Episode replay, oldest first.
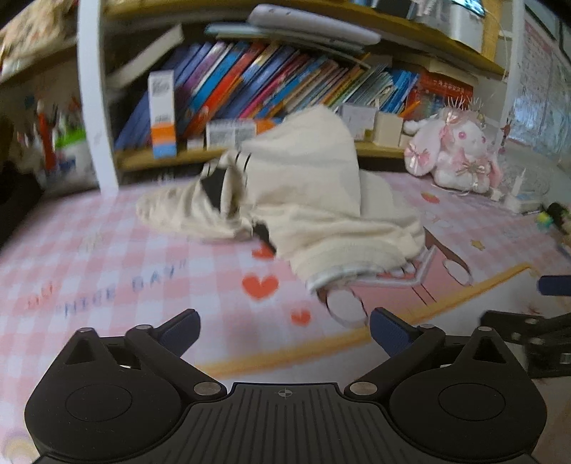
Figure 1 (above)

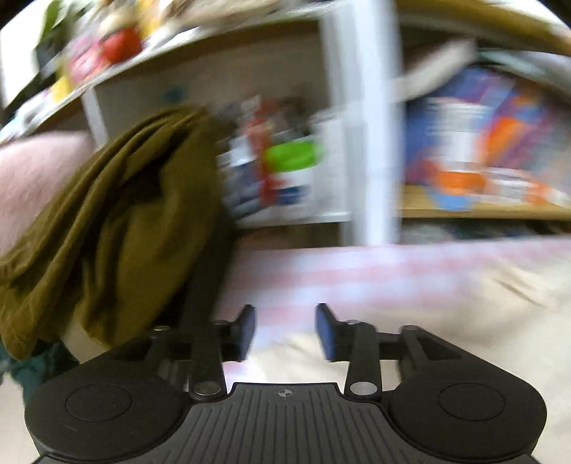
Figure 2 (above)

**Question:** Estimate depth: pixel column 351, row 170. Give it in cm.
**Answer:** approx. 29.6 cm

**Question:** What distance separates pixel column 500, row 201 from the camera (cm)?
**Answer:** approx. 28.5 cm

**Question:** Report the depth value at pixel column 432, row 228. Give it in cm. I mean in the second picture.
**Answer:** approx. 32.4 cm

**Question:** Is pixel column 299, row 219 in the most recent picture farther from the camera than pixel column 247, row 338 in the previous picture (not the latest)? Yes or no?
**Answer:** yes

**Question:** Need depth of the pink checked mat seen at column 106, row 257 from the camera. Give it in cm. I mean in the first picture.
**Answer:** approx. 25.4 cm

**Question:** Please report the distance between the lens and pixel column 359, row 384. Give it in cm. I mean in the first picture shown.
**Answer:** approx. 6.1 cm

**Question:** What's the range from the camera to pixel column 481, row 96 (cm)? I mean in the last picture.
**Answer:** approx. 26.6 cm

